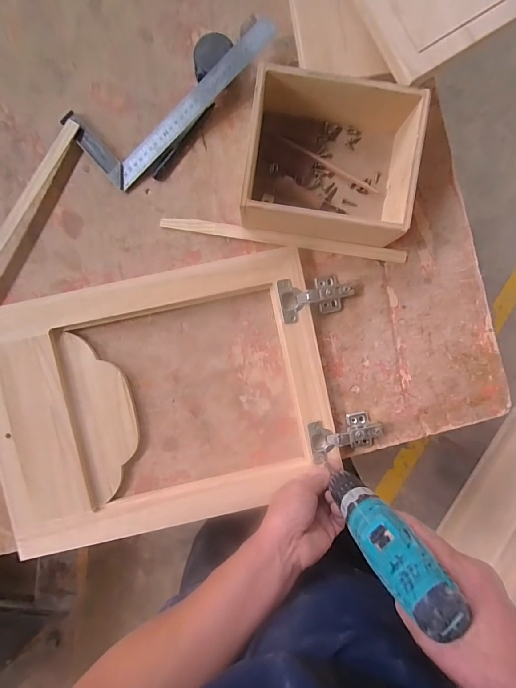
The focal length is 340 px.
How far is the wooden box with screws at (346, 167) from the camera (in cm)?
44.8
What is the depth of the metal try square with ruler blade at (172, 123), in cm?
47.2
